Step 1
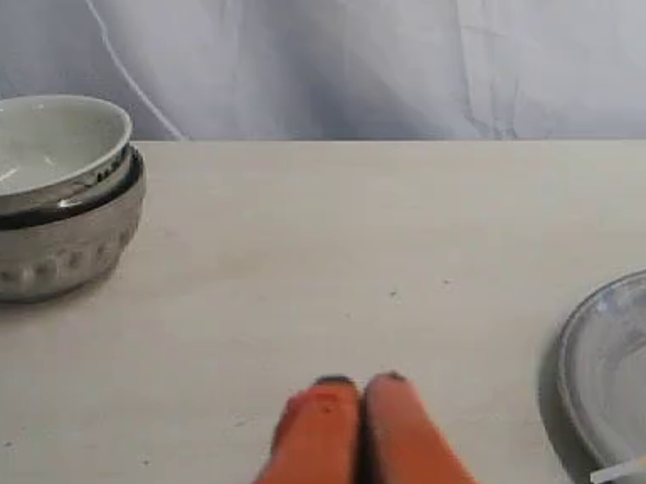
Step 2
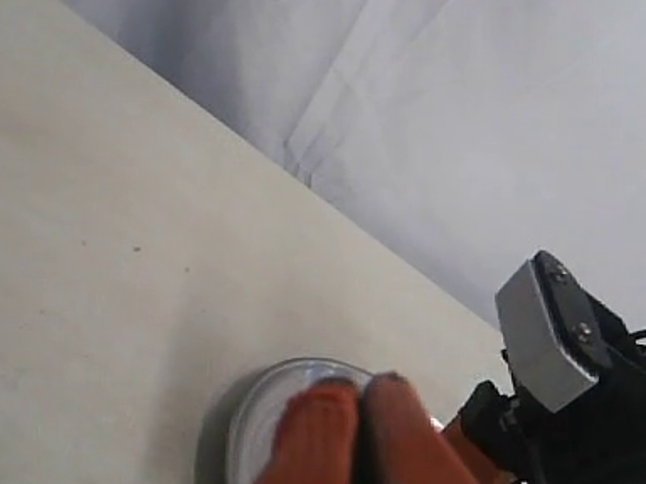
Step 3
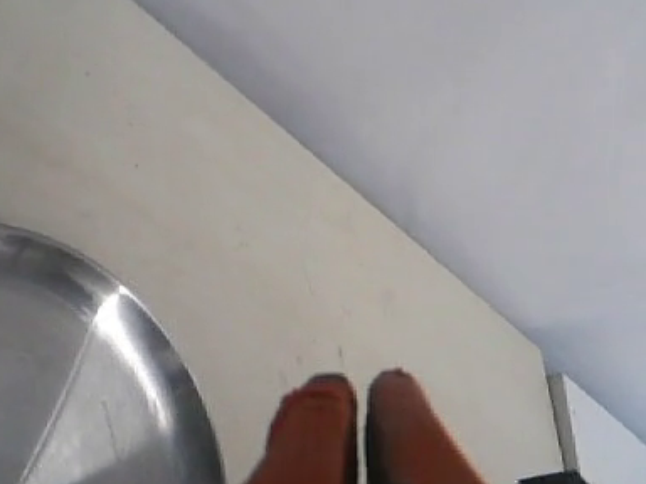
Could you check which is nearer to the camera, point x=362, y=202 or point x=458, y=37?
point x=458, y=37
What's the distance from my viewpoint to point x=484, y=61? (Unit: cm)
68.2cm
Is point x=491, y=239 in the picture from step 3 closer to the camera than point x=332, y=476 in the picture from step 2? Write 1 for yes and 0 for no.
0
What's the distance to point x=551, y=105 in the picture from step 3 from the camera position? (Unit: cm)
71.7cm
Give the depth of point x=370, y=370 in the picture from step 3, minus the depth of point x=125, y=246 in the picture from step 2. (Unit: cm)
20.8cm
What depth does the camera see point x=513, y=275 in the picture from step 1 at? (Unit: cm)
51.8cm
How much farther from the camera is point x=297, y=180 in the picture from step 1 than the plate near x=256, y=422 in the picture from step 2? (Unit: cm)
18.8cm
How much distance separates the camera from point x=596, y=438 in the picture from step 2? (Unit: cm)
34.6cm
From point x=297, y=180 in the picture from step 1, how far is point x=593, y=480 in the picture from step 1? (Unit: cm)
33.6cm
